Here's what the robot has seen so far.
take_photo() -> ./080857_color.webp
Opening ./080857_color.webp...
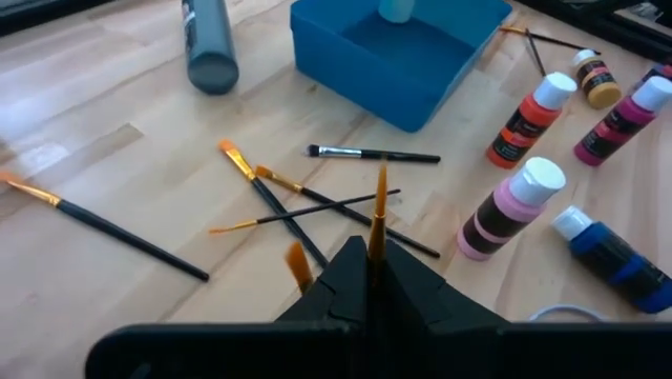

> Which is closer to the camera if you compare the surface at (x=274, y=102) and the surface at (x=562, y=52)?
The surface at (x=274, y=102) is nearer the lens.
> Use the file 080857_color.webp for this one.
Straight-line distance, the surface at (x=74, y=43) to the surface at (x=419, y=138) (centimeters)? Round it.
approx 35 cm
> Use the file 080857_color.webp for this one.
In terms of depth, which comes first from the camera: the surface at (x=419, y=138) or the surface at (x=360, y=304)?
The closer one is the surface at (x=360, y=304).
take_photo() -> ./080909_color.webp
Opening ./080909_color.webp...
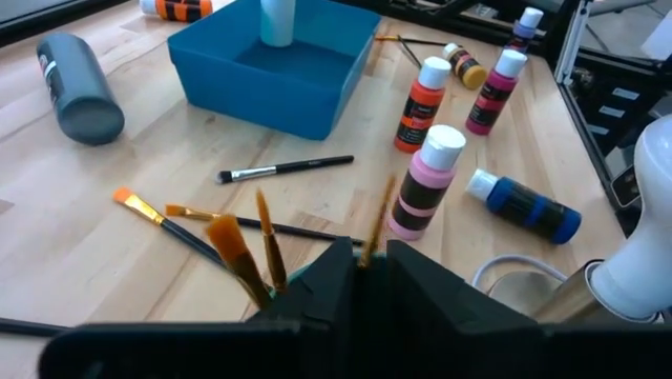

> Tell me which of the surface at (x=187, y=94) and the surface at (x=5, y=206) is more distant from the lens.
The surface at (x=187, y=94) is more distant.
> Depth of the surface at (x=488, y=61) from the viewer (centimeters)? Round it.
Estimated at 61 cm.
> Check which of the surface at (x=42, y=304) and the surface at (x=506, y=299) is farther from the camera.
Looks like the surface at (x=506, y=299).
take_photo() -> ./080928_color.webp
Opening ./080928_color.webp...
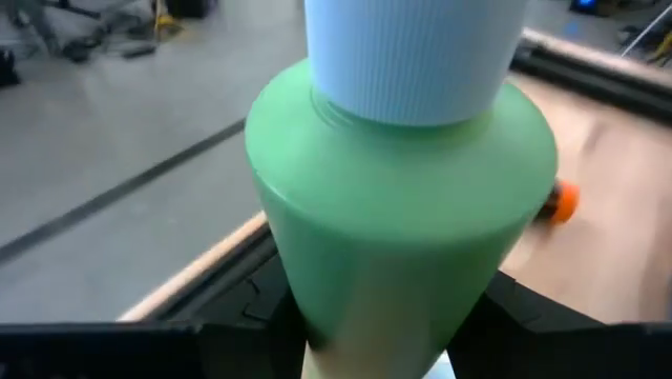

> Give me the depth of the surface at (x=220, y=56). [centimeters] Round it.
Looks like 226 cm.
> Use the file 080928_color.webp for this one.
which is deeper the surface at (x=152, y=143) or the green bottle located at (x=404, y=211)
The surface at (x=152, y=143), by depth.
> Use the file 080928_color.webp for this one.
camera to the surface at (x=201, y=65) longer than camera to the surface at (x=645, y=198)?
yes
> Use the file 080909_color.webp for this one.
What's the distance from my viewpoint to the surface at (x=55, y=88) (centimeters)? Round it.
That's 29 cm.
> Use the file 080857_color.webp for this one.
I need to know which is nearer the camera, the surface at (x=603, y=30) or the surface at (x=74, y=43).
Looks like the surface at (x=74, y=43).
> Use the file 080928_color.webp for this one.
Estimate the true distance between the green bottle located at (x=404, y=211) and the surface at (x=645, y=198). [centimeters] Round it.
roughly 38 cm
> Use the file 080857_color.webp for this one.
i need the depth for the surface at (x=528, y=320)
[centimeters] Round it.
About 27 cm.
